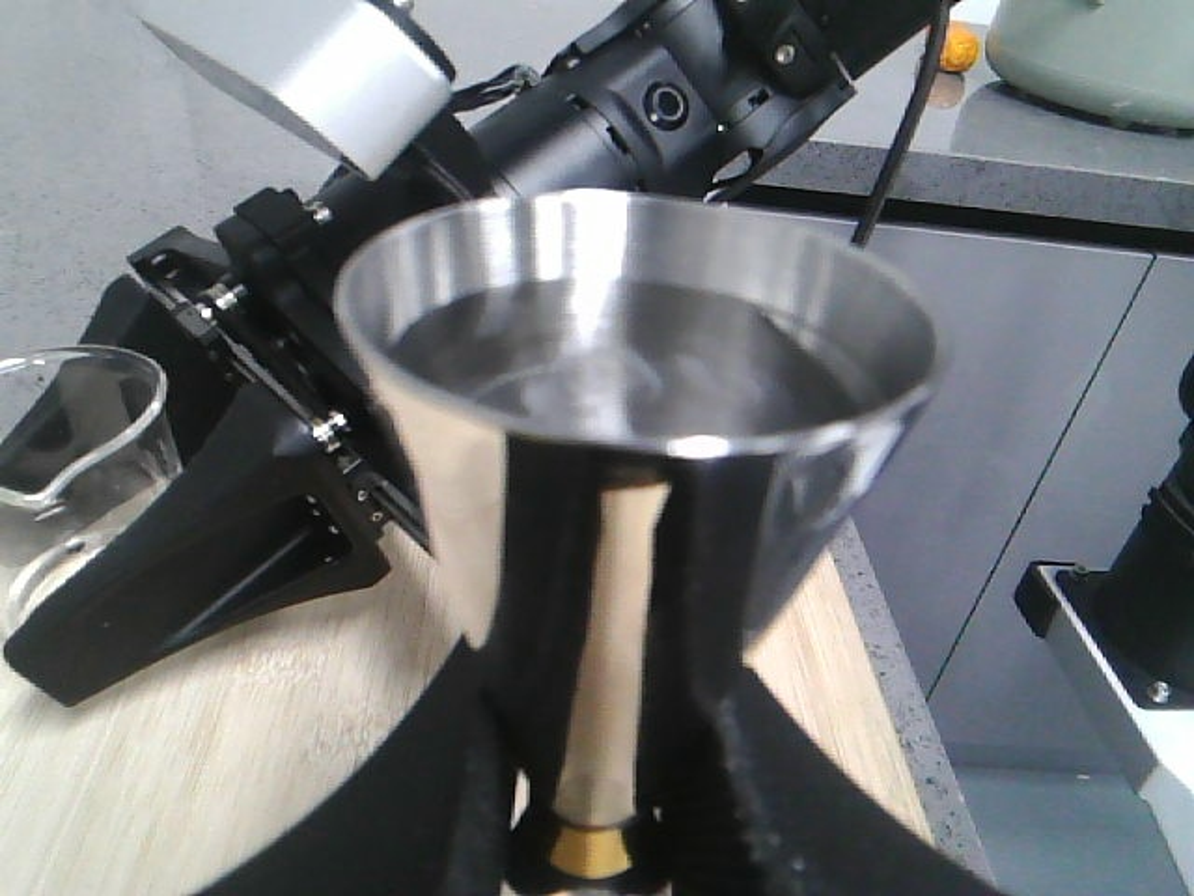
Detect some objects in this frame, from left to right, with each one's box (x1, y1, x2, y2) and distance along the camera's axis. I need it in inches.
- clear glass cup: [0, 345, 181, 635]; 8.5 in
- light wooden board: [0, 538, 927, 896]; 7.7 in
- orange fruit: [938, 22, 981, 73]; 37.0 in
- light green pot: [987, 0, 1194, 129]; 31.7 in

